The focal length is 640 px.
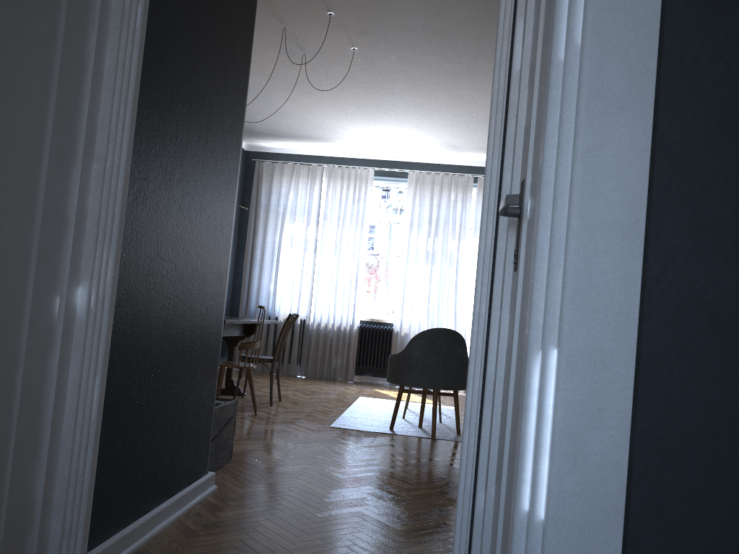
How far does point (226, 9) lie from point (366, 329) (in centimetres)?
597

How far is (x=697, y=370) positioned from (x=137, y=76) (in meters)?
1.62

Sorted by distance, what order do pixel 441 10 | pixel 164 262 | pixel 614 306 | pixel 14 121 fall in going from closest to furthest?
pixel 614 306
pixel 14 121
pixel 164 262
pixel 441 10

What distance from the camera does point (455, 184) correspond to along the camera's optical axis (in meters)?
8.20

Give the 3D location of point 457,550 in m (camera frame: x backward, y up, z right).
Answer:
(-1.59, -0.65, 0.22)

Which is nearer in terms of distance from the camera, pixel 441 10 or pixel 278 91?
pixel 441 10

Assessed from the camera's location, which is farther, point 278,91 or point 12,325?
point 278,91

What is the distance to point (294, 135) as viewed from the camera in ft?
25.9

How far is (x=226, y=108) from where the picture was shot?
2.67 metres

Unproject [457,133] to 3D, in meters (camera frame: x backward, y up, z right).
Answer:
(-7.20, 1.73, 0.99)

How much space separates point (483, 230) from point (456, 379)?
10.7 feet

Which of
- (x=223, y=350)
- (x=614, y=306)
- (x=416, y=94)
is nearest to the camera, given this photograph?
(x=614, y=306)

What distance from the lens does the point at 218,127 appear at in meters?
2.59

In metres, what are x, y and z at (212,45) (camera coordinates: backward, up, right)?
(-2.46, 0.93, -0.60)

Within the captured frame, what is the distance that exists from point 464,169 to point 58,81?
720cm

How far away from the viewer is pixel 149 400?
2177 mm

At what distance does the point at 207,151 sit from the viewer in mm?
2500

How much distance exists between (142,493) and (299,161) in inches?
270

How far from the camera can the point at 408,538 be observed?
2.46m

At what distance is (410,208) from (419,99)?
217cm

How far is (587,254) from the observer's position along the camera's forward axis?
0.65 meters

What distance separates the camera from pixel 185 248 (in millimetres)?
2373

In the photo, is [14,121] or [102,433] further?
[102,433]
